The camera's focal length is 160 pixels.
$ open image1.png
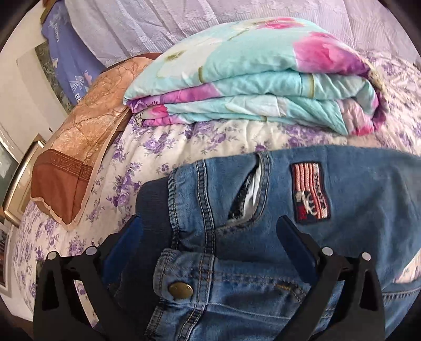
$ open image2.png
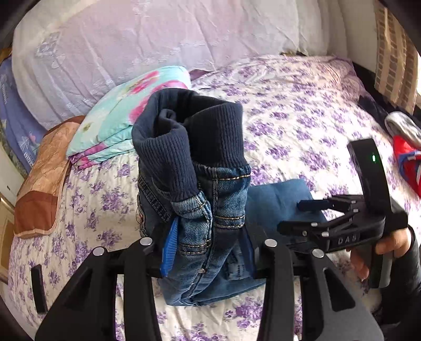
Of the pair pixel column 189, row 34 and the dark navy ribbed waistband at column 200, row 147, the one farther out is pixel column 189, row 34.
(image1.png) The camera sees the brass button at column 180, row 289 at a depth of 3.6 inches.
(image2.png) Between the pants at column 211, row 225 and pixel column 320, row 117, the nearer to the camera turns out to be the pants at column 211, row 225.
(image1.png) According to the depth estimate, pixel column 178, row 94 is 8.7 inches from the camera.
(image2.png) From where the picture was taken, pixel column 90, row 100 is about 23.3 inches away.
